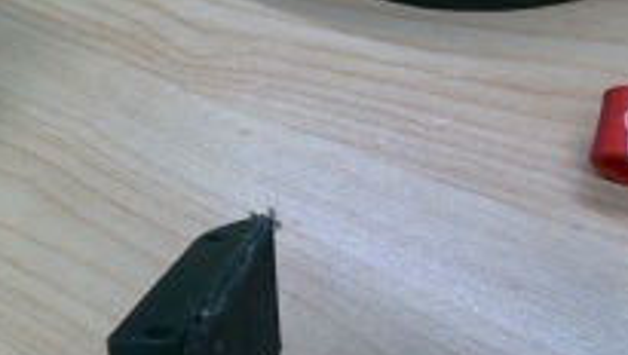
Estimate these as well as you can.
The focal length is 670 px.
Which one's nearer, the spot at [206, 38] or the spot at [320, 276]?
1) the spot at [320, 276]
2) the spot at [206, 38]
1) the spot at [320, 276]
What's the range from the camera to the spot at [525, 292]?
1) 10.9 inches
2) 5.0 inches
2) 5.0 inches
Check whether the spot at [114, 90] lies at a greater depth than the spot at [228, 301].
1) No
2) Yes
2) Yes
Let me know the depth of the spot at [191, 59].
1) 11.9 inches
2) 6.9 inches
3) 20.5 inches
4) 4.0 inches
2) 6.9 inches
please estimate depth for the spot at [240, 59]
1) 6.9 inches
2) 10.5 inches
1) 6.9 inches
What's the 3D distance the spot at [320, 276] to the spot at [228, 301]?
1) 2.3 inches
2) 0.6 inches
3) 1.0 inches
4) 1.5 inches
1) 2.3 inches
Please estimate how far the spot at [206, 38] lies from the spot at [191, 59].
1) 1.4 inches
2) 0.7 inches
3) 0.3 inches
3) 0.3 inches
